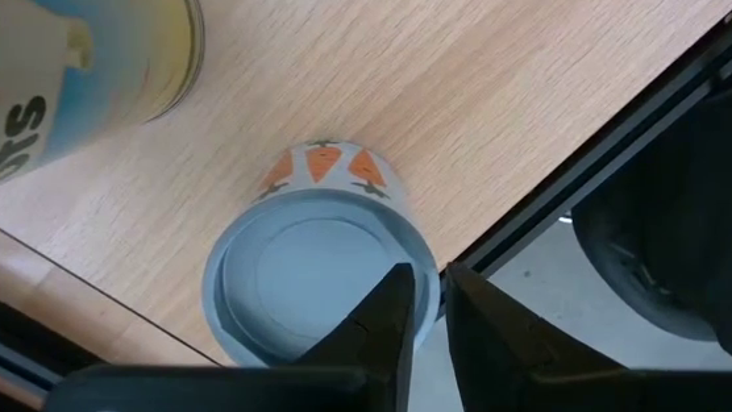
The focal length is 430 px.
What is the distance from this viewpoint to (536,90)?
155 millimetres

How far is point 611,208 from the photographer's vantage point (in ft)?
1.467

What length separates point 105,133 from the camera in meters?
0.108

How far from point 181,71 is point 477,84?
9.9 centimetres

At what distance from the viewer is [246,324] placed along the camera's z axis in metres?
0.127

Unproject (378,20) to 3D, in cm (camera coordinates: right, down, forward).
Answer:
(0.4, -6.3, 14.4)

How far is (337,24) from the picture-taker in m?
0.143

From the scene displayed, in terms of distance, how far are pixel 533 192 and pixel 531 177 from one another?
48mm

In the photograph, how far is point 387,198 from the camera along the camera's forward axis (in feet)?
0.394

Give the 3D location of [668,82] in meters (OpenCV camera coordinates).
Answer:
(0.144, -0.059, 0.194)

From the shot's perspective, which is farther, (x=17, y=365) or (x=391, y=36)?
(x=17, y=365)

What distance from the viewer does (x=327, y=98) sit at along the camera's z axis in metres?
0.153

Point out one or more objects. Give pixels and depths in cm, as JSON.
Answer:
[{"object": "carrot-labelled can", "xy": [317, 269], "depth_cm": 12.5}]

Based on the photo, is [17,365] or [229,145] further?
[17,365]

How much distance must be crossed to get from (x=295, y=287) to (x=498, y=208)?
9.1 centimetres

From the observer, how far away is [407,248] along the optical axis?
11.9 cm

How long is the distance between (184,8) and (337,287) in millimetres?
94

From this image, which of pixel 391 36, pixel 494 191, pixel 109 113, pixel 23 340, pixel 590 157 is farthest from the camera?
pixel 23 340
